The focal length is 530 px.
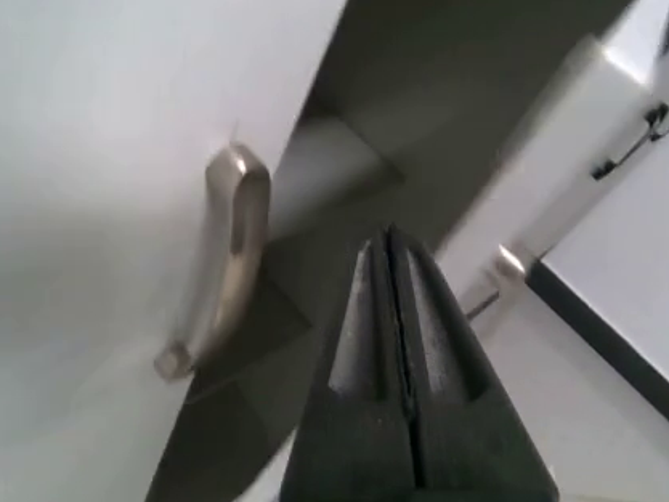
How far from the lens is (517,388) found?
1.23 m

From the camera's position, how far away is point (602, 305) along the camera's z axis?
4.365ft

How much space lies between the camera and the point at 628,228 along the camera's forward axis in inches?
48.01

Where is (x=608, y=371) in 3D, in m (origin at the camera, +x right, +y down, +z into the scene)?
(0.735, 0.323, 1.377)

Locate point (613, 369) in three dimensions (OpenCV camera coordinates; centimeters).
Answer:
(75.2, 32.1, 138.6)

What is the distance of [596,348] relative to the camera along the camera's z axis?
1379mm

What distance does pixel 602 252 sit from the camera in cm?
128.1

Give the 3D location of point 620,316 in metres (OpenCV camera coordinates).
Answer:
(0.725, 0.167, 1.309)

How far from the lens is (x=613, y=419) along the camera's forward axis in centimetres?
128.4

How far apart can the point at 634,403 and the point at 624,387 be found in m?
0.05

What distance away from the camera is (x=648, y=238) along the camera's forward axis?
1195 mm

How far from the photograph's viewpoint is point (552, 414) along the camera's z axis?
123.2cm

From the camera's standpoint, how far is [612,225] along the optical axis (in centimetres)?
124.2
